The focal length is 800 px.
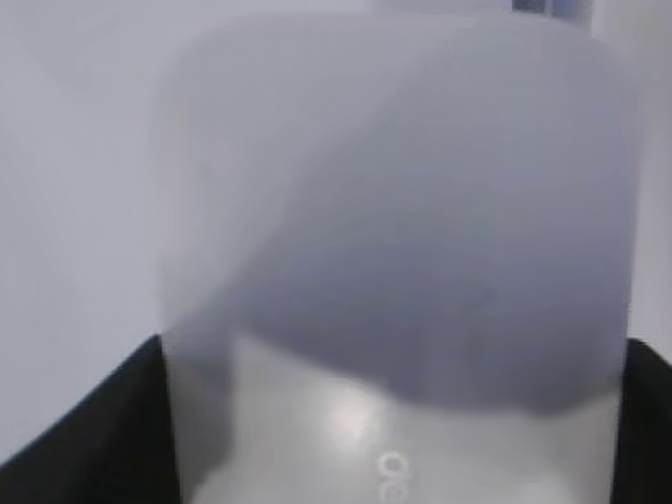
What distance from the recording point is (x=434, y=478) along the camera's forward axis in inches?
4.41

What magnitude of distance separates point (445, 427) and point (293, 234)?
0.034 meters

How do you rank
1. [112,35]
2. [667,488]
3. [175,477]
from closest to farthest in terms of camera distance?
[667,488] → [175,477] → [112,35]

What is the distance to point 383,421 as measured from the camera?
0.359 feet

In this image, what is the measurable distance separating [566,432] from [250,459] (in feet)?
0.143

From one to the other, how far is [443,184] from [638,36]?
189 mm

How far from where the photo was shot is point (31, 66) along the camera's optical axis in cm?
25.9

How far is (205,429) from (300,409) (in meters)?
0.014

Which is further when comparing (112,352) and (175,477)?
(112,352)

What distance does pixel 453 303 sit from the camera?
0.340 feet

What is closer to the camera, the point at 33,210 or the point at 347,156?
the point at 347,156

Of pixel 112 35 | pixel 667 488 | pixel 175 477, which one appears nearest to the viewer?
pixel 667 488

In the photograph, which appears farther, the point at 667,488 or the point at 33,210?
the point at 33,210

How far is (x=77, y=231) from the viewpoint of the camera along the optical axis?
26.9 centimetres

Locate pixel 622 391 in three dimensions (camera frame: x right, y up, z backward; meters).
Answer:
(0.037, -0.018, -0.103)

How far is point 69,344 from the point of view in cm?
27.8

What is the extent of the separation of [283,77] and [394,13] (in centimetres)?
16.1

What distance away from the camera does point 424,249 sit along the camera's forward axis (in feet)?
0.335

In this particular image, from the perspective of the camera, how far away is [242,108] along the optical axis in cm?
10.0

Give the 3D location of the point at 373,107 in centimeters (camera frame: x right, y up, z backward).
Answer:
(0.5, 1.8, -9.8)

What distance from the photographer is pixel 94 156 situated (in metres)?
0.264

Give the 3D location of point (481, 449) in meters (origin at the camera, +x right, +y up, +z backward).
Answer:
(0.020, -0.027, -0.110)

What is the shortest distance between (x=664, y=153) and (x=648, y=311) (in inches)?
2.20
